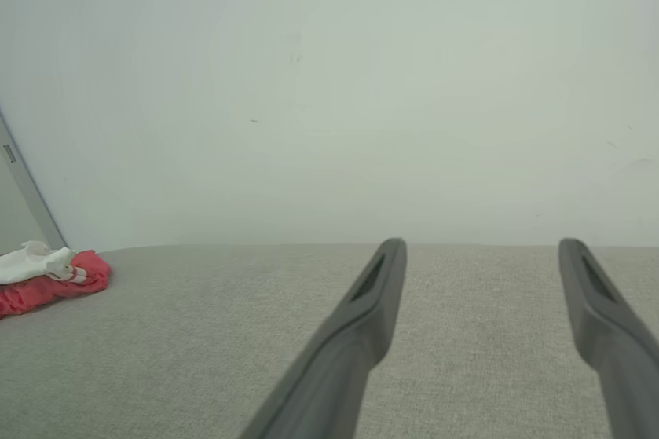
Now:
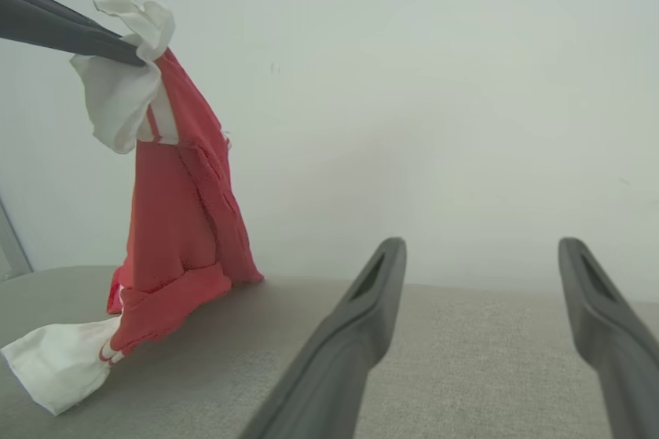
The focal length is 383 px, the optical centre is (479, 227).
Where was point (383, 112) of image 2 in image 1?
[394, 94]
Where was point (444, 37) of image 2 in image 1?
[446, 22]
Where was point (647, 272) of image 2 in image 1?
[637, 225]
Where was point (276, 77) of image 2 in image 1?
[295, 67]
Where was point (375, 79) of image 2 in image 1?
[385, 64]
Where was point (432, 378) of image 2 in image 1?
[455, 304]
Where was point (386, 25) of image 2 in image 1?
[393, 14]
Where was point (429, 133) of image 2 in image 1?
[436, 111]
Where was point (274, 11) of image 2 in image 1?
[290, 6]
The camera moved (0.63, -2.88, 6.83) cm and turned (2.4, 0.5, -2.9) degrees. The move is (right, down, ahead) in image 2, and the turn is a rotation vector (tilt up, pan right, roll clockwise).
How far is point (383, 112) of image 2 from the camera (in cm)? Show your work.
In image 1: (394, 94)
Lens distortion: small
With the camera's turn undone = (394, 94) rotated by (-2.4, -0.5, 2.9) degrees = (398, 107)
Disparity in x = 398 - 383 = 15 px
Pixels from centre = 398 - 479 = -81 px
Depth = (focal length * move right - pixels from centre * move ahead) / disparity = (383 * 0.63 - (-81) * 6.83) / 15 = (241.29 - (-553.23)) / 15 = 794.52 / 15 = 53.0 cm
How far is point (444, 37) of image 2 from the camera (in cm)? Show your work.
In image 1: (446, 22)
Lens distortion: small
With the camera's turn undone = (446, 22) rotated by (-2.4, -0.5, 2.9) degrees = (453, 41)
Disparity in x = 453 - 444 = 9 px, too small to triangulate
Depth by eye: about 49.3 cm
